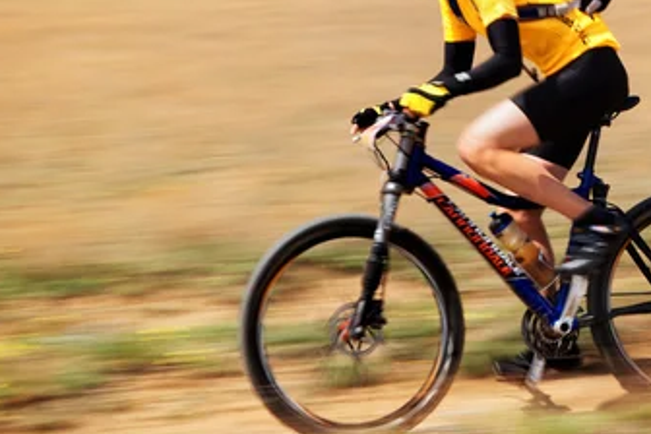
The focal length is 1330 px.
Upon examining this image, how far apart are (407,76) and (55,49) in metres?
4.27

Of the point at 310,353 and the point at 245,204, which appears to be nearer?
the point at 310,353

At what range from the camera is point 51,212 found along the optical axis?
905cm

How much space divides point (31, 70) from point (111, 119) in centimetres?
263

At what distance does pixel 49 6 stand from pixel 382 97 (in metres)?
7.42

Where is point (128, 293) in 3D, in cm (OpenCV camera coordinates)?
(-108, 42, 742)

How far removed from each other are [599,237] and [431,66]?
31.7 ft

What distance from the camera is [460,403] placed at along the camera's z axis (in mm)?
5782

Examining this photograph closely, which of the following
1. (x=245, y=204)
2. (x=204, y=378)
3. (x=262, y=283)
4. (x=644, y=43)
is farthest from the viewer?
(x=644, y=43)

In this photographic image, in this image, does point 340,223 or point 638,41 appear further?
point 638,41

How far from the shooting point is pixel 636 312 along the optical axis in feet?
18.4

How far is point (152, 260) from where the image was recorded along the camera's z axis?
25.9 feet

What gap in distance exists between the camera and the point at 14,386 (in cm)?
603

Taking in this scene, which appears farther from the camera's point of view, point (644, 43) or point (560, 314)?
point (644, 43)

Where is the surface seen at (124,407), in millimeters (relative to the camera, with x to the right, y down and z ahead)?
(-870, 829, 5880)

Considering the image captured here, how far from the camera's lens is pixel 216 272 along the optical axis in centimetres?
771

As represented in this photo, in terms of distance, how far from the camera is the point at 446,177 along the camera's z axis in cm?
536

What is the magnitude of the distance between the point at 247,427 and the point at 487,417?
3.39 ft

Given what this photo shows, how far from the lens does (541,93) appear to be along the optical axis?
533 centimetres

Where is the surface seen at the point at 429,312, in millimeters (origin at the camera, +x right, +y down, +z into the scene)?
(425, 393, 5447)

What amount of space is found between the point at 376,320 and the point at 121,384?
146 cm

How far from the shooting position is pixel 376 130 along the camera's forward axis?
5.06m

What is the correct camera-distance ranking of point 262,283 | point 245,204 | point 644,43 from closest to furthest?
1. point 262,283
2. point 245,204
3. point 644,43
